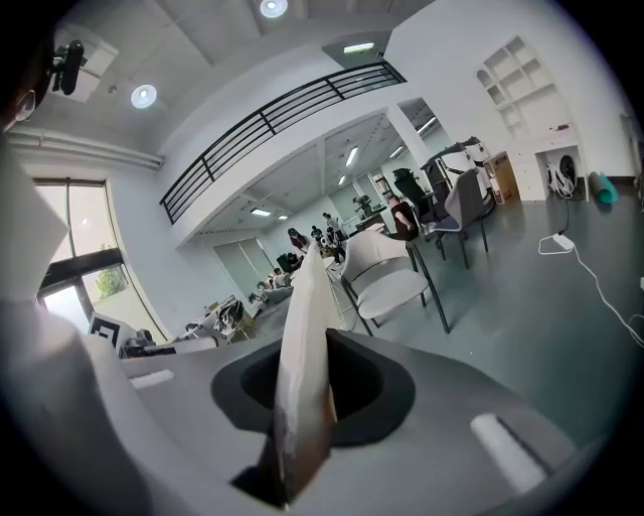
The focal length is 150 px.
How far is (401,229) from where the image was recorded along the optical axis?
2.345 m

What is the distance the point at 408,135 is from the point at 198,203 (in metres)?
4.180

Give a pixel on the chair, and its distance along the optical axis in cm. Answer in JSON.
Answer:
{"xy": [387, 278], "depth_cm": 100.7}

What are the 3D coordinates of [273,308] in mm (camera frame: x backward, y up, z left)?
(-3963, -1478, 1271)

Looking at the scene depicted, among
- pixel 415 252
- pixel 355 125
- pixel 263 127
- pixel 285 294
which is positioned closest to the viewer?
pixel 415 252

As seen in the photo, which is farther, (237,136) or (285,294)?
(285,294)

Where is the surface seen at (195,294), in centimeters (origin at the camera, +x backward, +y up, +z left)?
(-276.3, -87.5, 272.7)

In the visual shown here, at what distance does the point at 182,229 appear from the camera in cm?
256.9

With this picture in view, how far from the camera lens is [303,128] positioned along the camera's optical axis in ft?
7.009

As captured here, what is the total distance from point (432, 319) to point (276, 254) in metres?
5.786

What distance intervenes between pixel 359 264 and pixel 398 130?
2.969 meters

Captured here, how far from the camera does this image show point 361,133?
3.211 meters

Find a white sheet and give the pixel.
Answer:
(305, 353)

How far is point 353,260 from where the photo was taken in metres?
1.108

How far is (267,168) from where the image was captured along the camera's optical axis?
234.8 centimetres

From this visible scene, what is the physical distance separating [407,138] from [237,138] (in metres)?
3.230

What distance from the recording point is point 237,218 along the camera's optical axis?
434.9 cm

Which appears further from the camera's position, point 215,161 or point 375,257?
point 215,161

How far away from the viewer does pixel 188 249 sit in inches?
121.02
